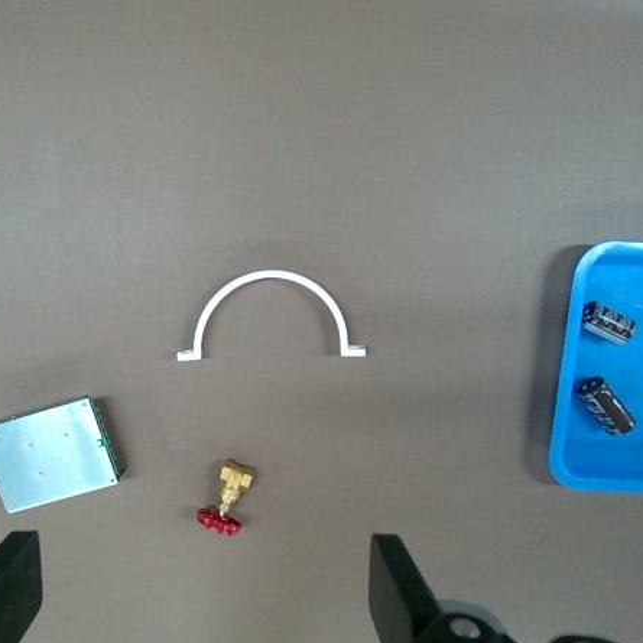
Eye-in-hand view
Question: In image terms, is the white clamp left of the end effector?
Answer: nope

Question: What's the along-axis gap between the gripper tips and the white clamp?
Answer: 16.8 inches

